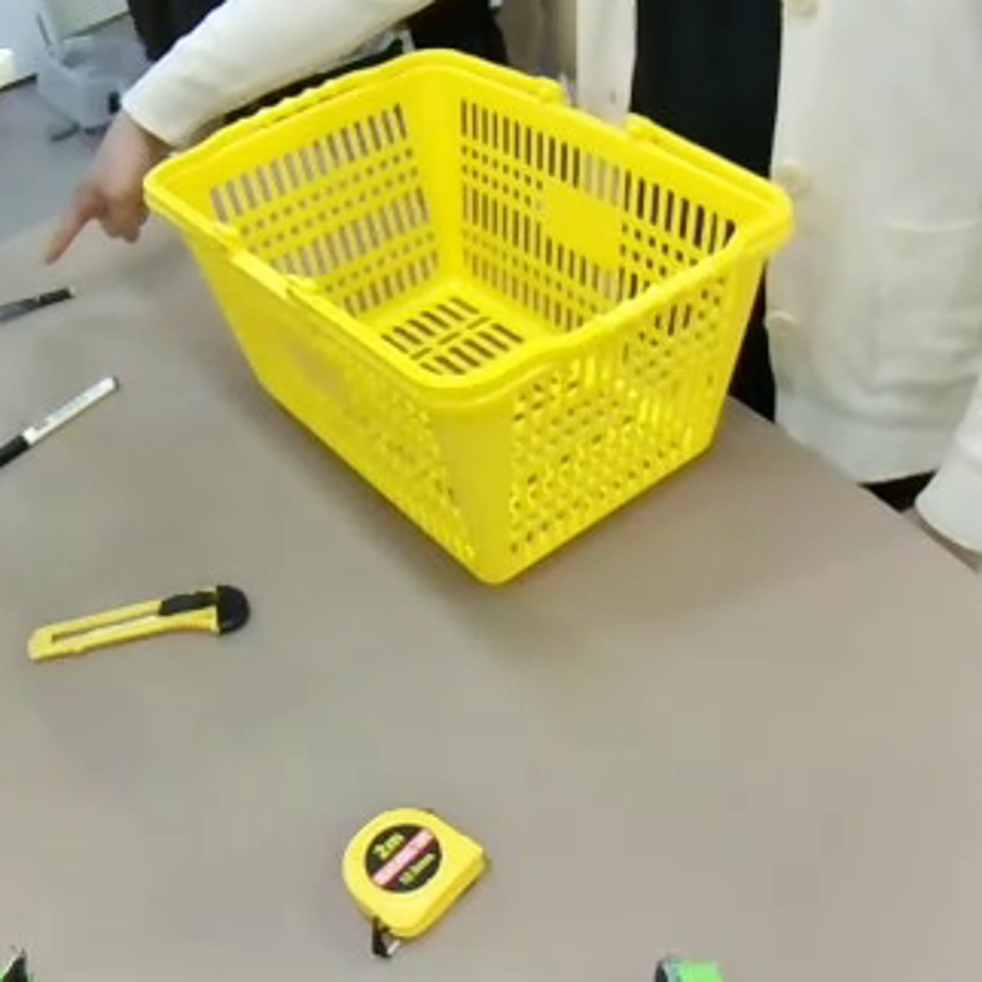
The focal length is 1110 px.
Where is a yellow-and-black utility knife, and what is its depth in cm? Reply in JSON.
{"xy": [221, 608], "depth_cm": 67.8}
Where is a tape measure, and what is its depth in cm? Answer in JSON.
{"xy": [410, 867], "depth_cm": 53.2}
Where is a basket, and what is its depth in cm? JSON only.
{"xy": [492, 288], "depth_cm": 81.8}
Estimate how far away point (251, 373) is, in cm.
83.8
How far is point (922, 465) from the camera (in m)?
0.752
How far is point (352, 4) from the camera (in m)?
0.744
